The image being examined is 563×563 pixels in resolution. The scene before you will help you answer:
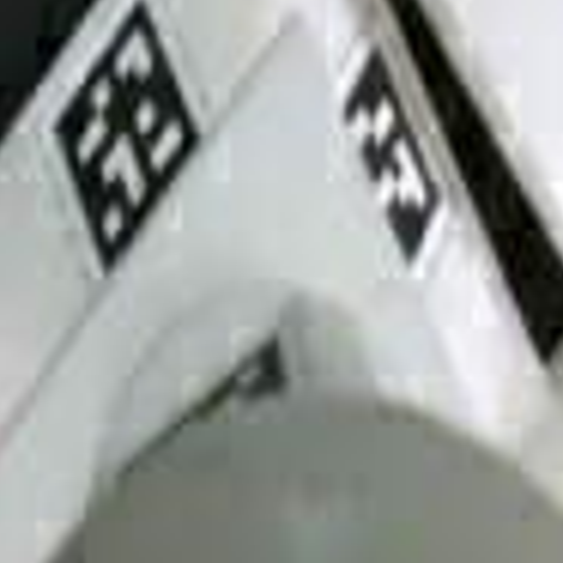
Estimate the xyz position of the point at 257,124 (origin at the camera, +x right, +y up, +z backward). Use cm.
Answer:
(-0.3, 1.1, -11.6)

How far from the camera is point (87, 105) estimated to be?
162mm

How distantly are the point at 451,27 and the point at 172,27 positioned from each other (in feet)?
0.148

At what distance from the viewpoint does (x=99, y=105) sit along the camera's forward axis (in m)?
0.161

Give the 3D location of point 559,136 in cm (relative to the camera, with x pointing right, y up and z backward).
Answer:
(4.3, 1.3, -15.0)

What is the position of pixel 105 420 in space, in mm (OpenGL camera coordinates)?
(-22, -10, -117)

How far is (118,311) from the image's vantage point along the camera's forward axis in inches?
4.60

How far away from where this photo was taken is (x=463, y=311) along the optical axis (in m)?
0.168

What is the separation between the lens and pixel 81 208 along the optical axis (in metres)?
0.160

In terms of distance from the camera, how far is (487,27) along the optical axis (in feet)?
0.483

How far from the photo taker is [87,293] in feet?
0.519

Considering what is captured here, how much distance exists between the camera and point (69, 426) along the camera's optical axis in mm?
117

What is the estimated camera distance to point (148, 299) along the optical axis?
11.7 centimetres
